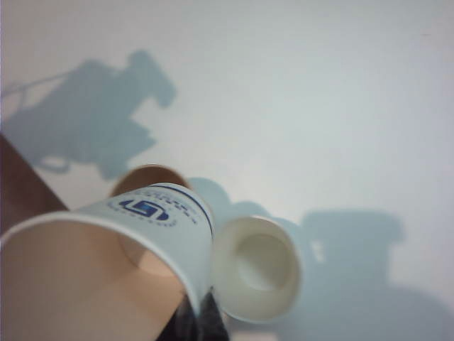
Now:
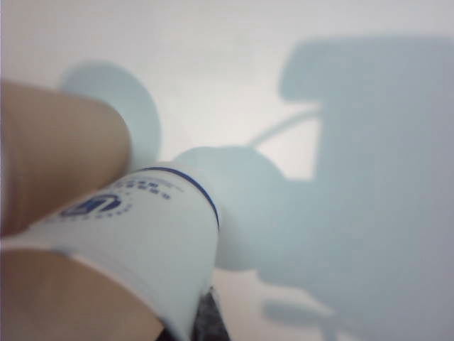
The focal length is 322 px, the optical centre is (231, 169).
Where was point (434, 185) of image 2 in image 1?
[386, 263]
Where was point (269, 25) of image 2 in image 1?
[298, 169]
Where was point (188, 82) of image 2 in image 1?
[250, 192]
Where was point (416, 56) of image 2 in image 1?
[372, 193]
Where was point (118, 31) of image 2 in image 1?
[215, 161]
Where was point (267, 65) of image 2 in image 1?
[296, 188]
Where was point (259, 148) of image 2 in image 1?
[288, 233]
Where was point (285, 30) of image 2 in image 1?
[306, 173]
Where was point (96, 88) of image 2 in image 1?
[194, 189]
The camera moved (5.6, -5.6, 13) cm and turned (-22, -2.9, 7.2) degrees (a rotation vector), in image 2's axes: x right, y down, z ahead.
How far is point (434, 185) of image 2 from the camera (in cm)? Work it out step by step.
Match in image 1: (386, 263)
Lens distortion: small
With the camera's turn undone = (386, 263) rotated by (22, 2.9, -7.2) degrees = (405, 117)
Shift in y = 117 - 185 = -68 px
Pixels from centre = 117 - 169 = -52 px
Depth = (focal length × move down - pixels from centre × move ahead) / shift = (322 × (-5.6) - (-52) × 13) / (-68) = (-1803.2 - (-676)) / (-68) = -1127.2 / (-68) = 16.6 cm
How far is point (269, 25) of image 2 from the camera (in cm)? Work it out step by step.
Match in image 1: (298, 169)
Lens distortion: small
With the camera's turn undone = (298, 169) rotated by (22, 2.9, -7.2) degrees = (313, 28)
Shift in x = 313 - 269 = 44 px
Pixels from centre = 313 - 231 = 82 px
Depth = (focal length × move right - pixels from centre × move ahead) / shift = (322 × 5.6 - 82 × 13) / 44 = (1803.2 - 1066) / 44 = 737.2 / 44 = 16.8 cm
